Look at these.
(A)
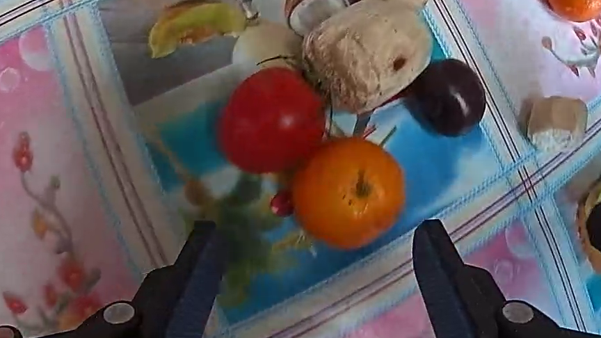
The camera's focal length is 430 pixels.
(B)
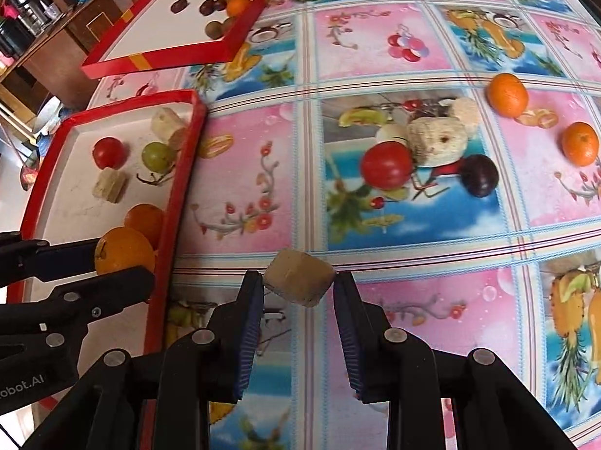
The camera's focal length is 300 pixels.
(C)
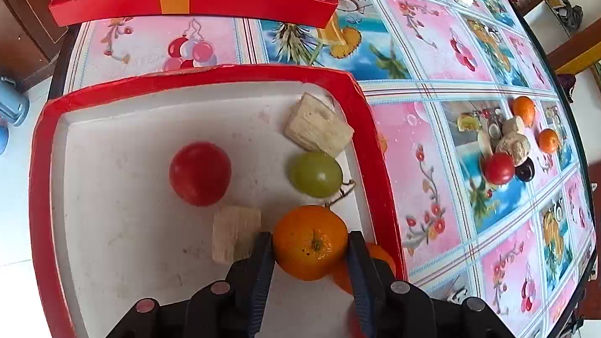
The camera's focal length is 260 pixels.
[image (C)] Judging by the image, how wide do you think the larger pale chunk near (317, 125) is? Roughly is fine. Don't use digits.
Four centimetres.

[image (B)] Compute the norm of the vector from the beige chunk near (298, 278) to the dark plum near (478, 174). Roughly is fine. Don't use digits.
Thirteen centimetres.

